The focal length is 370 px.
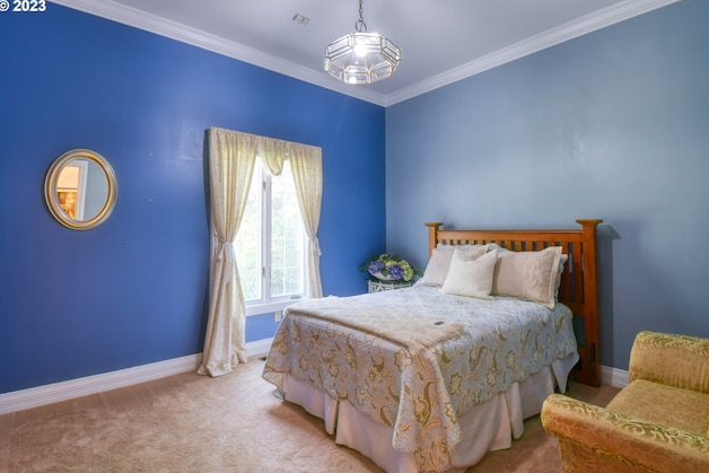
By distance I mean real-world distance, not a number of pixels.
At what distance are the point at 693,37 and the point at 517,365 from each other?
2.63 m

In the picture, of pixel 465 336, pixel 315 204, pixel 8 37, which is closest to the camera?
pixel 465 336

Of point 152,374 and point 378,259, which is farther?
point 378,259

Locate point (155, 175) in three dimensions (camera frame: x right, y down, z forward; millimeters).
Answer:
(-1677, -513, 3085)

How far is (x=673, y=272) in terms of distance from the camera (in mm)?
2644

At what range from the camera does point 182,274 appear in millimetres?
3211

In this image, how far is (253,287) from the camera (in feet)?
12.1

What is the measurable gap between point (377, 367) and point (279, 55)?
3219 millimetres

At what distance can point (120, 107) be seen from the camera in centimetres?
292

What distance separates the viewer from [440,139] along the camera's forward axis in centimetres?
419

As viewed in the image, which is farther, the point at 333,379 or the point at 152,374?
the point at 152,374

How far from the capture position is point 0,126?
97.7 inches

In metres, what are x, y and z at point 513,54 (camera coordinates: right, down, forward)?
(1.53, -1.76, 3.54)

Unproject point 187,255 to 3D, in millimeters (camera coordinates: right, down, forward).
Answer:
(-1475, 170, 3244)

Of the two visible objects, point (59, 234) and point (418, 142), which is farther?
point (418, 142)

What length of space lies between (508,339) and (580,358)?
125cm

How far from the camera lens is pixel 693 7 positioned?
259 centimetres

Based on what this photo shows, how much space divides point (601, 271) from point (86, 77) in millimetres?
4310

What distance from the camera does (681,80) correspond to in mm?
2631

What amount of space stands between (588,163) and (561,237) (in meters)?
0.66

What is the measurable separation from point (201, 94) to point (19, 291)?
2066mm

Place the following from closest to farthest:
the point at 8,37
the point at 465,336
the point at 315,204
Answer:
1. the point at 465,336
2. the point at 8,37
3. the point at 315,204

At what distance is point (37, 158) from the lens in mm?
2606
